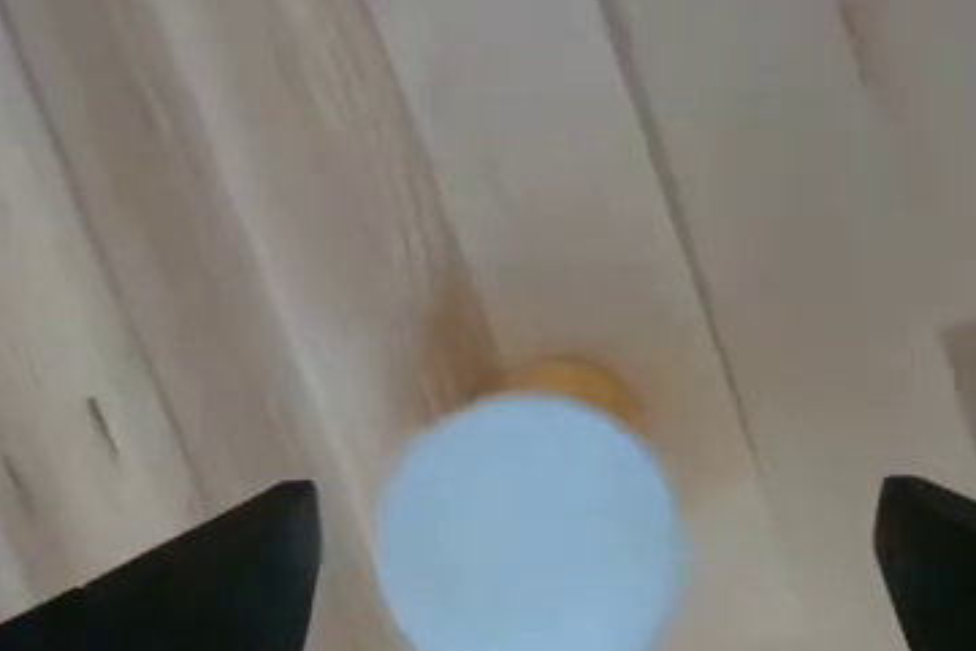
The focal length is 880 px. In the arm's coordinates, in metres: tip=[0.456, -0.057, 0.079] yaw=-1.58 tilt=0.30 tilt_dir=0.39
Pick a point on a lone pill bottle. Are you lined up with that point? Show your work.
Lone pill bottle: at (527, 541)
Spot straight below the gripper: (611, 493)
Gap right in the picture ≈ -0.012 m
Gap up in the picture ≈ -0.007 m
Picture right, in the arm's axes = (cos(yaw), sin(yaw)) = (cos(-1.58), sin(-1.58)) = (-0.009, -1.000)
Picture up, in the arm's axes = (-sin(yaw), cos(yaw)) = (1.000, -0.009)
Move = gap right × picture right + gap up × picture up = -0.012 × (-0.009, -1.000) + (-0.007) × (1.000, -0.009) = (-0.007, 0.012) m
Goal = tip + move = (0.456, -0.057) + (-0.007, 0.012) = (0.449, -0.045) m
Distance to move = √((-0.007)² + 0.012²) = 0.014 m
Lined up (within 0.02 m)? 0.014 < 0.02, so yes
